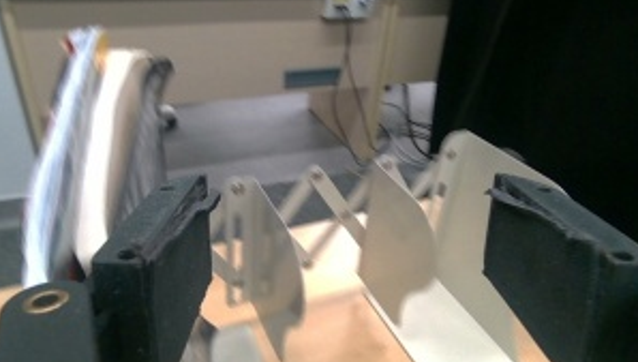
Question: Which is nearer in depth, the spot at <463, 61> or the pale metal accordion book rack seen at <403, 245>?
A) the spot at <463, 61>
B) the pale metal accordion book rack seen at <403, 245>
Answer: B)

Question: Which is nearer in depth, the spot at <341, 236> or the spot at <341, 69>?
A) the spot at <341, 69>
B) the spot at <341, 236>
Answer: B)

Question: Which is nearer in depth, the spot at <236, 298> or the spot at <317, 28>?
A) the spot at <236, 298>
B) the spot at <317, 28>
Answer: A)

